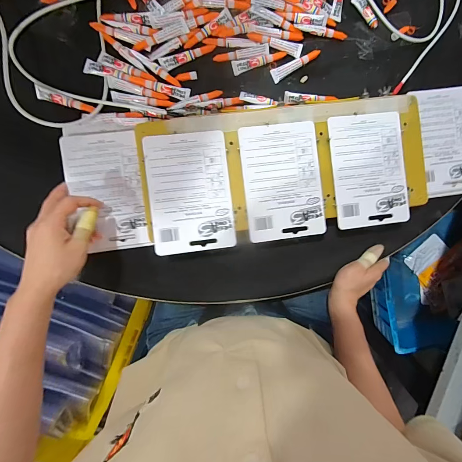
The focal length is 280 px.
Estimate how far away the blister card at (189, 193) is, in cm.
39.1
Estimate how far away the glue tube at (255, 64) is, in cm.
42.8
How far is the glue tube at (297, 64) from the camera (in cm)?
43.6
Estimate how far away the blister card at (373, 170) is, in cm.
41.3
